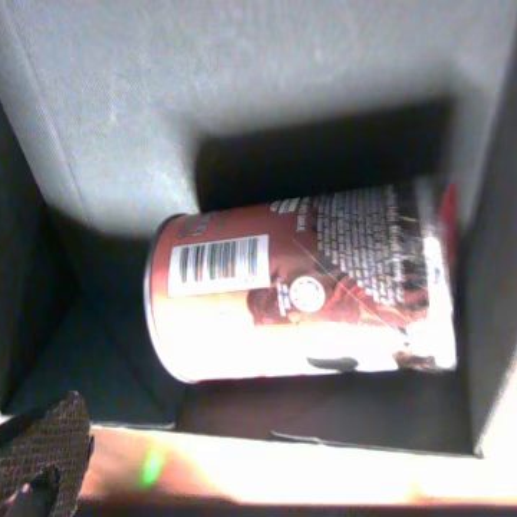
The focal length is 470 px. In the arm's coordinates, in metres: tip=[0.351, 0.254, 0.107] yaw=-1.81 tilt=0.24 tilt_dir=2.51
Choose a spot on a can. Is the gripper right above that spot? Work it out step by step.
Can: at (297, 285)
Spot straight below the gripper: (329, 232)
Gap right in the picture ≈ -0.009 m
Gap up in the picture ≈ -0.014 m
Picture right, in the arm's axes = (cos(yaw), sin(yaw)) = (cos(-1.81), sin(-1.81)) = (-0.237, -0.972)
Picture up, in the arm's axes = (-sin(yaw), cos(yaw)) = (0.972, -0.237)
Move = gap right · picture right + gap up · picture up = -0.009 · (-0.237, -0.972) + (-0.014) · (0.972, -0.237) = (-0.011, 0.012) m
Goal = tip + move = (0.351, 0.254) + (-0.011, 0.012) = (0.340, 0.266) m
Length of the move = √((-0.011)² + 0.012²) = 0.016 m
Lined up (within 0.02 m)? 0.016 < 0.02, so yes
